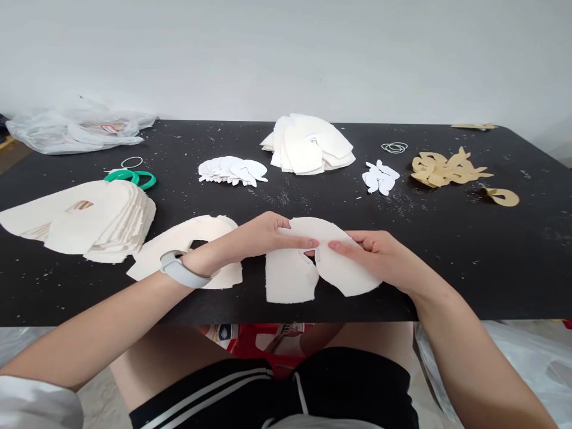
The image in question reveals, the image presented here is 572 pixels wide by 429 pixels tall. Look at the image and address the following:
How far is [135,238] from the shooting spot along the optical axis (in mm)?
252

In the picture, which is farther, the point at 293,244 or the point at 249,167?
the point at 249,167

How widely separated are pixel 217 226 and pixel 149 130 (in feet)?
1.406

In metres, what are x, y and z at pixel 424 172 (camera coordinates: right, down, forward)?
(0.295, -0.119, 0.405)

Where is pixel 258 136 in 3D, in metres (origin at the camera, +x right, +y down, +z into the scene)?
(-0.071, -0.265, 0.472)

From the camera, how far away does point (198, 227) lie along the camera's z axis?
29.1 centimetres

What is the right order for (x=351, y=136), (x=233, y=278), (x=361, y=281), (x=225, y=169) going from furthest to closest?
(x=351, y=136)
(x=225, y=169)
(x=233, y=278)
(x=361, y=281)

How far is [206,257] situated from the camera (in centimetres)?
19.0

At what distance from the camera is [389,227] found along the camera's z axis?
32.0cm

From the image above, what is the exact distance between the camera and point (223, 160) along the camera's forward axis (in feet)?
1.203

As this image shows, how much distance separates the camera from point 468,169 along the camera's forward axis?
1.401 feet

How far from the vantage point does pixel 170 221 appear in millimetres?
299

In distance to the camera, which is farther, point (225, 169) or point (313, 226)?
point (225, 169)

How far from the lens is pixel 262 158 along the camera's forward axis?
1.356 ft

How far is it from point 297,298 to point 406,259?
0.469 feet

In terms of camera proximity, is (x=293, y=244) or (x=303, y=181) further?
(x=303, y=181)

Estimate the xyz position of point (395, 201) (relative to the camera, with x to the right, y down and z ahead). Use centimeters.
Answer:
(20.6, -3.3, 35.8)

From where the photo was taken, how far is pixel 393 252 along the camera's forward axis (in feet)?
0.687

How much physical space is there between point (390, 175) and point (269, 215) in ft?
1.022

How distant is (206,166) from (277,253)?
279mm

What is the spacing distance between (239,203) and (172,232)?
0.122m

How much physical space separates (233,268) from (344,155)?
14.06 inches

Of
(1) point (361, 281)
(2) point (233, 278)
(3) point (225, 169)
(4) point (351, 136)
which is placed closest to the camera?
(1) point (361, 281)
